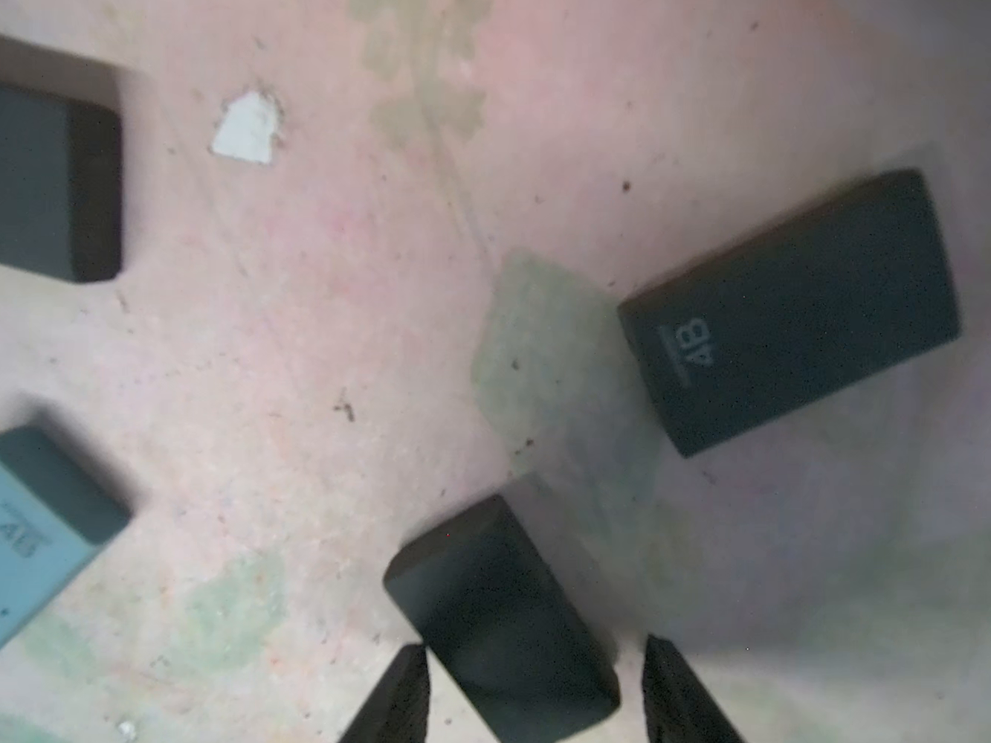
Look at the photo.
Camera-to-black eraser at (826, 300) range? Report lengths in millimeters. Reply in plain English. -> The picture puts the black eraser at (826, 300) at a depth of 74 mm.
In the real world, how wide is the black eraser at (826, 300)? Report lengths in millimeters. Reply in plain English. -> The true width of the black eraser at (826, 300) is 25 mm.
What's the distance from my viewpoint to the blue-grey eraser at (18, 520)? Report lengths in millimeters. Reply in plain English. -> The blue-grey eraser at (18, 520) appears at a camera distance of 88 mm.
